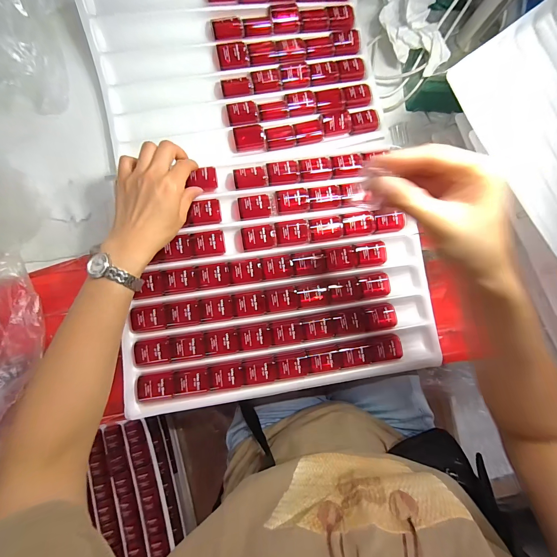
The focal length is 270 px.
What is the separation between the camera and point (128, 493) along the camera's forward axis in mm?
543

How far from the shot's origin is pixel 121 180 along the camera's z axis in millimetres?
299

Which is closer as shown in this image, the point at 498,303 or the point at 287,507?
the point at 498,303

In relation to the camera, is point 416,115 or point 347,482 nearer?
point 347,482

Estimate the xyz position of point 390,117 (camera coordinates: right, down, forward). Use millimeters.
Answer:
(173, -250, 425)

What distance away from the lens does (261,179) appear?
35.2 centimetres

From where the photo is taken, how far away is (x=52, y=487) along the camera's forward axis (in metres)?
0.218

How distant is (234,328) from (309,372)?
0.106 meters

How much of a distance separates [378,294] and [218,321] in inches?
8.11

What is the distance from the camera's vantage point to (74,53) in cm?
40.0

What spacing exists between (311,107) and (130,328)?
15.38 inches

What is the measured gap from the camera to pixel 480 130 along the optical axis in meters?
0.277

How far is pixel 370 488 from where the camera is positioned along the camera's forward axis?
257 mm

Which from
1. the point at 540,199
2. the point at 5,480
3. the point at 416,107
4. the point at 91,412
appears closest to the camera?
the point at 5,480

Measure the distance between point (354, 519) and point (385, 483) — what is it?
0.051m

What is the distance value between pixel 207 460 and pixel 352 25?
0.933m

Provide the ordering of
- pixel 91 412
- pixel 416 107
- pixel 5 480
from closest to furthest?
pixel 5 480 < pixel 91 412 < pixel 416 107

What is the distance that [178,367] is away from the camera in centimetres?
32.6

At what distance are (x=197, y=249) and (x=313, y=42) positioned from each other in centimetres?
35.2

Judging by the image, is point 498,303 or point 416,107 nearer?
point 498,303

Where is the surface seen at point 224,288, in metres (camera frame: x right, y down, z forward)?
(-0.067, 0.013, 0.340)

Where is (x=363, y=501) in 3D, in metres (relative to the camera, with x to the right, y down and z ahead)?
(0.076, 0.198, 0.242)

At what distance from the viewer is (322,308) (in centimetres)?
34.5
